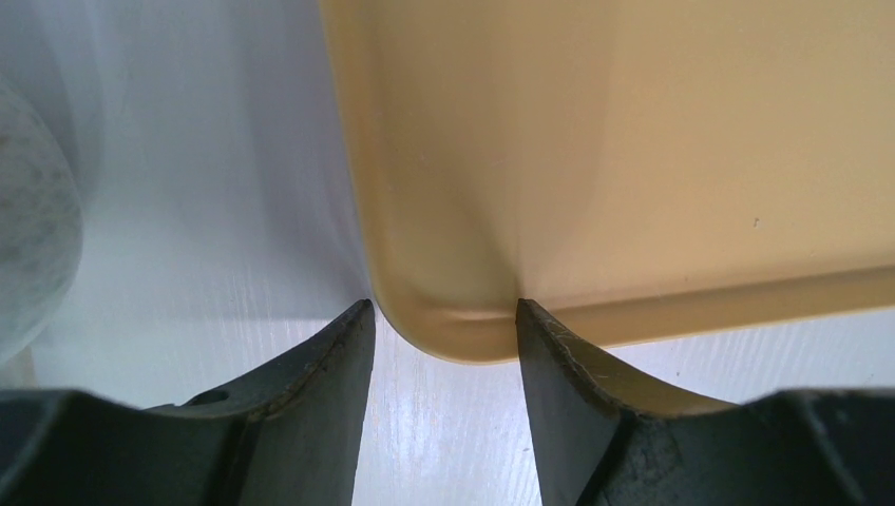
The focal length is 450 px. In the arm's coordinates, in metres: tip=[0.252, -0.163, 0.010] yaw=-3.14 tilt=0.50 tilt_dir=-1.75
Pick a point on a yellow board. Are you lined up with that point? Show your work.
Yellow board: pixel (623, 153)
Where the gripper would land: (444, 305)
Error right in the image ≈ 0.054 m
Error up in the image ≈ 0.050 m
Image right, in the arm's axes = (cos(yaw), sin(yaw)) = (cos(-3.14), sin(-3.14)) = (-1.000, -0.002)
Image up, in the arm's axes = (-sin(yaw), cos(yaw)) = (0.002, -1.000)
Move = error right · image right + error up · image up = 0.054 · (-1.000, -0.002) + 0.050 · (0.002, -1.000) = (-0.054, -0.050) m
Target = tip + move = (0.252, -0.163) + (-0.054, -0.050) = (0.198, -0.213) m
Length of the move = √((-0.054)² + (-0.050)²) = 0.074 m
Lined up (within 0.02 m)? 0.074 ≥ 0.02, so no
